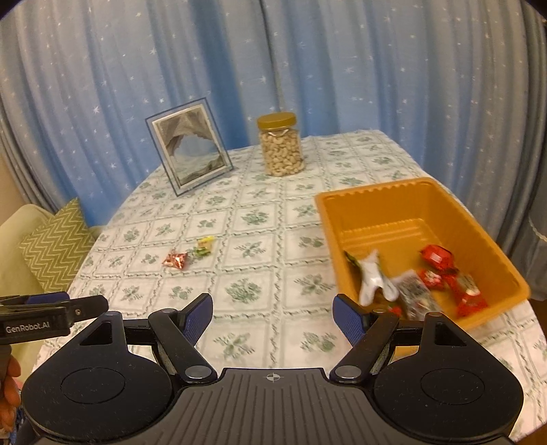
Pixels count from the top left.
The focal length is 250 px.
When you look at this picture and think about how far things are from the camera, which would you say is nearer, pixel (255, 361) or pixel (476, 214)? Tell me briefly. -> Going with pixel (255, 361).
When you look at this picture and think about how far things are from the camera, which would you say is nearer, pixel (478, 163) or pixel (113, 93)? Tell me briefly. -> Going with pixel (113, 93).
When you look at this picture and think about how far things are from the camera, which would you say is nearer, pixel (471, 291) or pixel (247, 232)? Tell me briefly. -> Going with pixel (471, 291).
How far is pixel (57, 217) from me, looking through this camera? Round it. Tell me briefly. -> Roughly 0.82 meters from the viewpoint.
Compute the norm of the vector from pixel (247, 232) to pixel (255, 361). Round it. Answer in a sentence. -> It's about 0.24 meters.
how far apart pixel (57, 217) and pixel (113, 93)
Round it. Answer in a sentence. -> It's about 0.58 meters.
